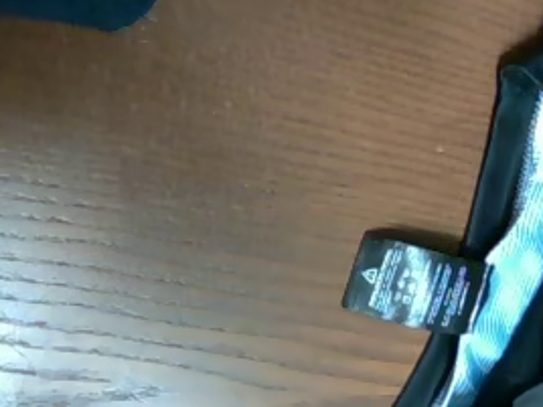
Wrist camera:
Prompt: How wide is the black label where the fingers would close on it? Round it.
Response: Just about 3 centimetres.

Prompt: What's the distance to the black label from the camera position? Round it.
Response: Around 25 centimetres.

